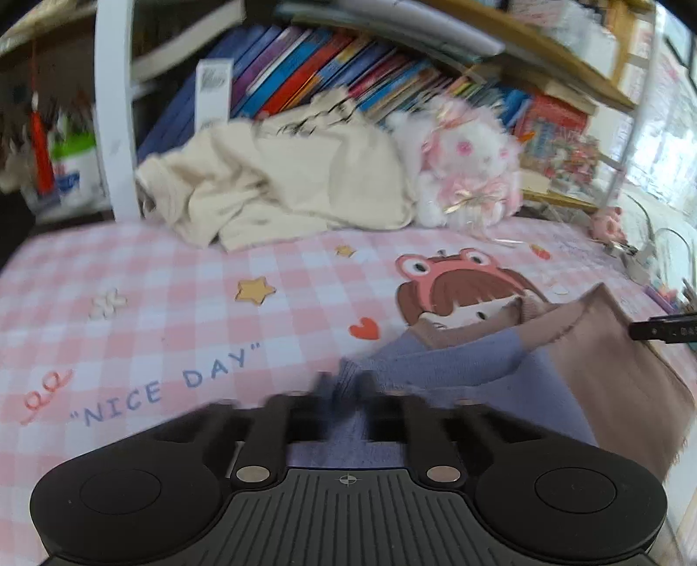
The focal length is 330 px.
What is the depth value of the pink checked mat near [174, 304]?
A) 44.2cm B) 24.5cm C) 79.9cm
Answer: B
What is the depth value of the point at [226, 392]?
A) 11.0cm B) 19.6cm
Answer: B
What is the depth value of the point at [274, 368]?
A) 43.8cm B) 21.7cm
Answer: B
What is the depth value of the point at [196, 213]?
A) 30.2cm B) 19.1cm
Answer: A
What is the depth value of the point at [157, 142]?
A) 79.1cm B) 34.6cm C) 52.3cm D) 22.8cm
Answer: B
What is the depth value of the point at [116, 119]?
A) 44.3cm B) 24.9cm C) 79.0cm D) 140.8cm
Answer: B
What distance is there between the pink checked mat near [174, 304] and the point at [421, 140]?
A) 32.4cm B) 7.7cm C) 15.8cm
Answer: A
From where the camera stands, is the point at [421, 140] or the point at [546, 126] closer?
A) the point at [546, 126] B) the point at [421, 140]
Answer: B
